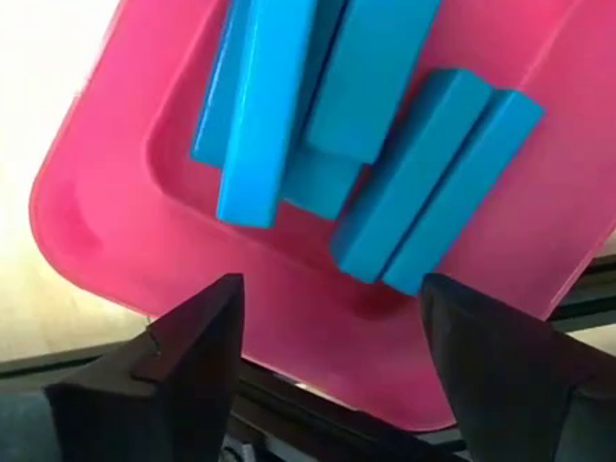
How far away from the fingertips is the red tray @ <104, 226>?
The distance separating the red tray @ <104, 226> from the fingertips is 6.3 cm.
